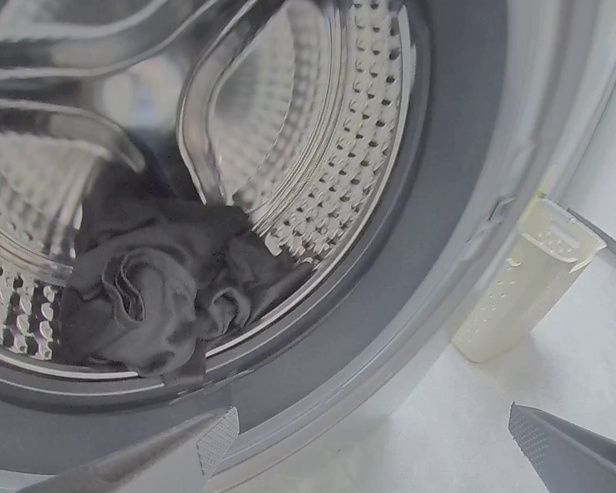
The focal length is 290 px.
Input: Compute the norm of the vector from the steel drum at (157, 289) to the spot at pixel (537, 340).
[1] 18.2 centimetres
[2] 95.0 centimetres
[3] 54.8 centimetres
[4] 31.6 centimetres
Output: 2
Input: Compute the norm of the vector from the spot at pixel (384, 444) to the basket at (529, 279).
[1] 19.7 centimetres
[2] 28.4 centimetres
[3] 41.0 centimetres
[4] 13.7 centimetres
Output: 3
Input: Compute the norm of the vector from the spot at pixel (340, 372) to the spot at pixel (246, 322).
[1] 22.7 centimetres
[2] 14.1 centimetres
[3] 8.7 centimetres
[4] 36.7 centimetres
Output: 3
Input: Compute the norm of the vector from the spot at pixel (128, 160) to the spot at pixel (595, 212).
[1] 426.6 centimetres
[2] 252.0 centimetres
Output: 2
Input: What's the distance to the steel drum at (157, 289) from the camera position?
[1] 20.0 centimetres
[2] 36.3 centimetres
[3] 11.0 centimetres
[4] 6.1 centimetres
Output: 1
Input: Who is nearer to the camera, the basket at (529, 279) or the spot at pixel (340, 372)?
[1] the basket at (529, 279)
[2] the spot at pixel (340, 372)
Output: 2
